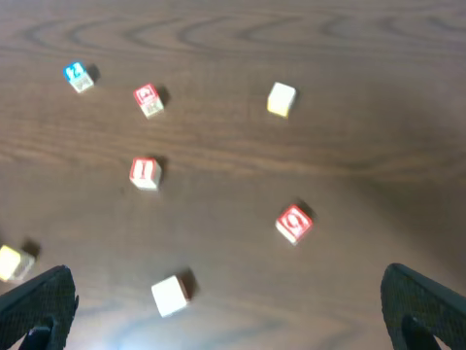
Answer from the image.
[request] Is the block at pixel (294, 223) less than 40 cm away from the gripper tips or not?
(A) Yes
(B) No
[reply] (A)
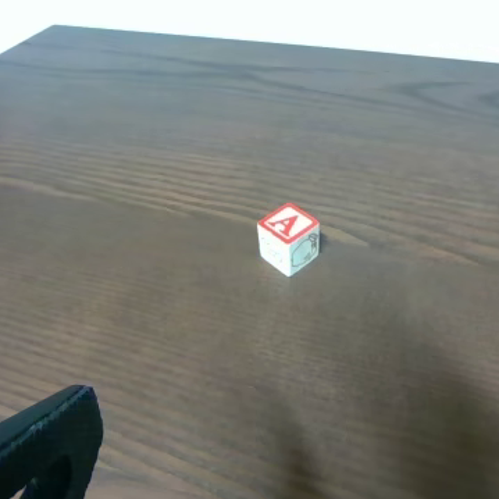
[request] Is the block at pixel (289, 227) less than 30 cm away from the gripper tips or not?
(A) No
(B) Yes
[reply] (B)
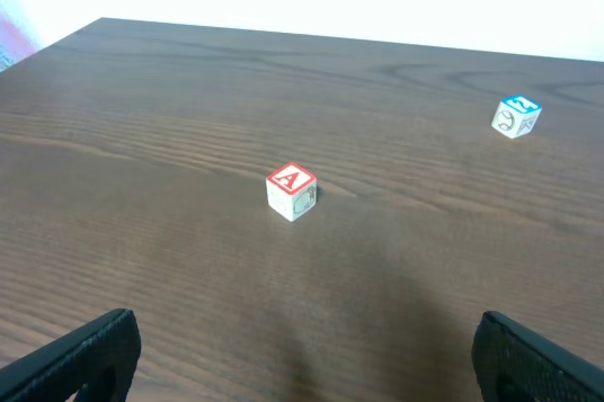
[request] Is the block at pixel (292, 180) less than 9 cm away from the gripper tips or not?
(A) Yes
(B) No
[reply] (B)
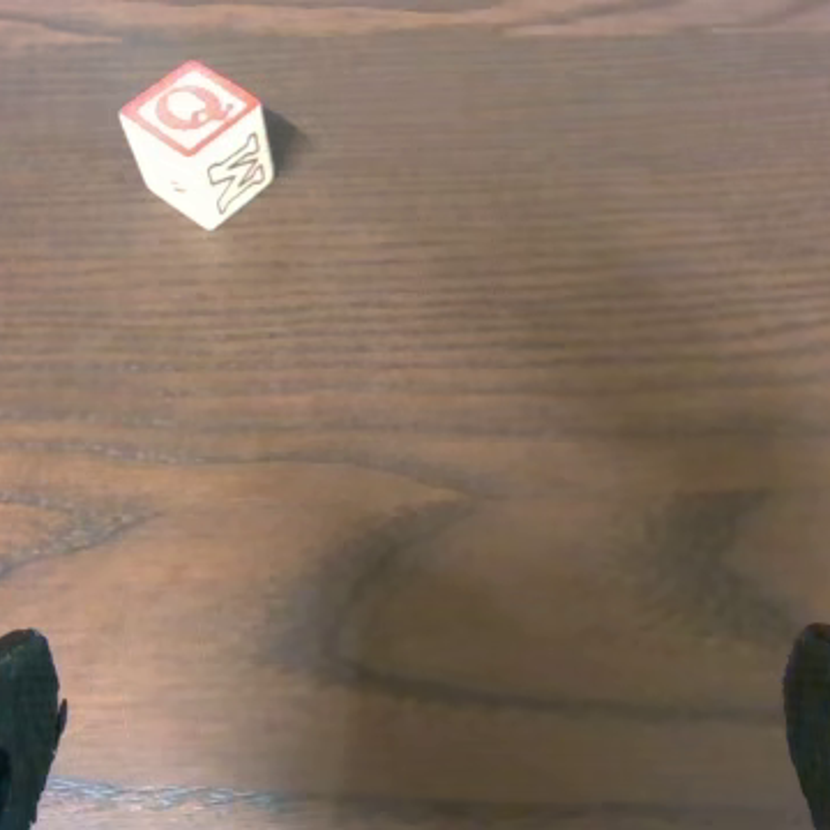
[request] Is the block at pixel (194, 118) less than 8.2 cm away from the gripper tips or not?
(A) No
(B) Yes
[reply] (A)
